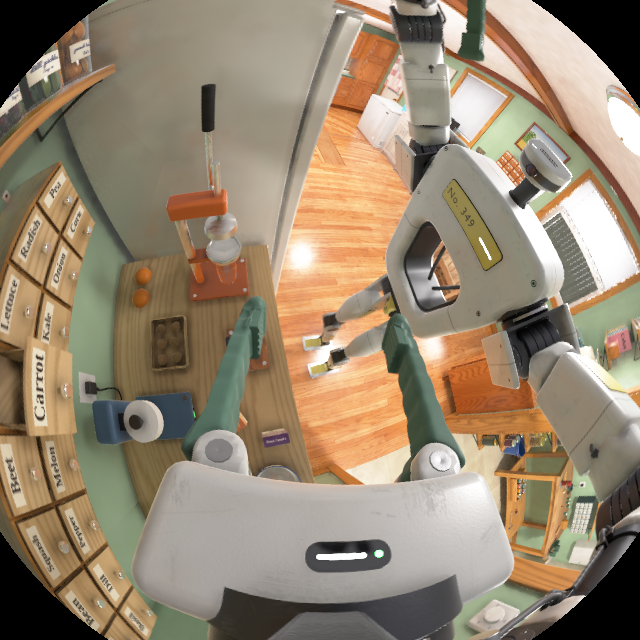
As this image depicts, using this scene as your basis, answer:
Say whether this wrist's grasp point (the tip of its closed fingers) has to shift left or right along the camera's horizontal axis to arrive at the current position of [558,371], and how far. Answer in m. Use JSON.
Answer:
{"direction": "right", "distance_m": 0.358}

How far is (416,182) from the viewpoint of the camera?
53.7 centimetres

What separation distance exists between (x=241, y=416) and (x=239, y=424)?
0.05 meters

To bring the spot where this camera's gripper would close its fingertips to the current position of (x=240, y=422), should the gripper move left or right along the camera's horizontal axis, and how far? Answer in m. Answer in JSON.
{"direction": "left", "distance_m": 0.213}

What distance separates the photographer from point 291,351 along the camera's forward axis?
65.79 inches

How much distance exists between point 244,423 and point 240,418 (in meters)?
0.02

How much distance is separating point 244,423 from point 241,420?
0.01m

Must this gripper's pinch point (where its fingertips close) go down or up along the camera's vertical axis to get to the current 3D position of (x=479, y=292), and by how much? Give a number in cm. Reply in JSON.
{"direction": "up", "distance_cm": 6.1}

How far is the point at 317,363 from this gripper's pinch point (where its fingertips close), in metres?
1.52

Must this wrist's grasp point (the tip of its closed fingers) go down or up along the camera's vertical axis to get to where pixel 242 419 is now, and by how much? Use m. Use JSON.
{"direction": "down", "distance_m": 0.265}

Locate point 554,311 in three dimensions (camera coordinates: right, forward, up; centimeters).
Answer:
(45.7, 28.4, 1.7)

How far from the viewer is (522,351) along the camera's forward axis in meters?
0.31

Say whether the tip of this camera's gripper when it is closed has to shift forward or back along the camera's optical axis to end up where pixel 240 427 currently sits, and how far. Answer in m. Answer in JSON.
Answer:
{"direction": "forward", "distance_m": 0.357}

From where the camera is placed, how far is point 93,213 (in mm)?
424

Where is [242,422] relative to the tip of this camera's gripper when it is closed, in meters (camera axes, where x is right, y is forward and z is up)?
(-0.207, 0.363, -0.264)

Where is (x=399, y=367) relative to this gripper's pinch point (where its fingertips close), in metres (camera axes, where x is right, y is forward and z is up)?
(0.047, -0.032, -0.028)

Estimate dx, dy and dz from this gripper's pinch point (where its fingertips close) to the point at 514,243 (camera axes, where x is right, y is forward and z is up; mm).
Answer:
(339, 114, 139)

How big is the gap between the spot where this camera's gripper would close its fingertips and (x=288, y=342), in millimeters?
1538

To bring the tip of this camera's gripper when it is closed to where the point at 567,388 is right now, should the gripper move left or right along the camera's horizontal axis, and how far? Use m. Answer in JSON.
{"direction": "right", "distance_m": 0.351}

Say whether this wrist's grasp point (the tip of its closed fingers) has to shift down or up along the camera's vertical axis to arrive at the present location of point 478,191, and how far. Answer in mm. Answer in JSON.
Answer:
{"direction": "up", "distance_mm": 259}
